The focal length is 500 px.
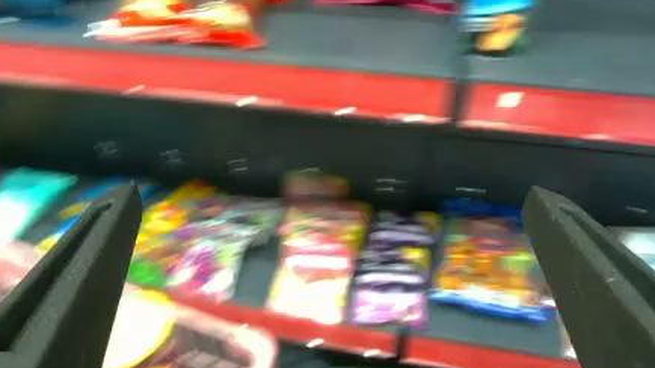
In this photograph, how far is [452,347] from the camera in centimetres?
71.9

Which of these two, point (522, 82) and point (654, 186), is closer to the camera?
point (522, 82)

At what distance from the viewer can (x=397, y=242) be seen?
0.846 meters

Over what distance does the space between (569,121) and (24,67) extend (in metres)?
0.591

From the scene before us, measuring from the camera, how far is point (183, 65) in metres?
0.527

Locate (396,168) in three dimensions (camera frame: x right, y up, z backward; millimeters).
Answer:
(125, 27, -915)

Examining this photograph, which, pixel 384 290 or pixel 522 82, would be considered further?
pixel 384 290

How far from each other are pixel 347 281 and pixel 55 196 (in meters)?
0.580

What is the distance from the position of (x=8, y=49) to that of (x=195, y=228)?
387 millimetres

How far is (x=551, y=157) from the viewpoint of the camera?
844 millimetres

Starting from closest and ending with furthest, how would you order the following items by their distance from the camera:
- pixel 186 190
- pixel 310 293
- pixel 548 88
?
1. pixel 548 88
2. pixel 310 293
3. pixel 186 190

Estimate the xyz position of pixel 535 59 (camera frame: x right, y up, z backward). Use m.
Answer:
(0.201, 0.120, -0.502)

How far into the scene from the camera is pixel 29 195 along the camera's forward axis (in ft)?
2.914

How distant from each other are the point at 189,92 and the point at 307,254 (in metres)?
0.363

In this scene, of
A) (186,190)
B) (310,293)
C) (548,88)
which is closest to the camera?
(548,88)

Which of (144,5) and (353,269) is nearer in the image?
(144,5)

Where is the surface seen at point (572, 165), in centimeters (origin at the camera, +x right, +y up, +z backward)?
(41.0, 3.0, -85.3)

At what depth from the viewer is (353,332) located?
734mm

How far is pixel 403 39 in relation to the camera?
1.767ft

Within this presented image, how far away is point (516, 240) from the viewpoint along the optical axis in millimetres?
828

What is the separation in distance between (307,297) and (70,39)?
472mm

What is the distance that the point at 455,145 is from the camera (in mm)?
863

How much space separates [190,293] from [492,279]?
1.551 feet
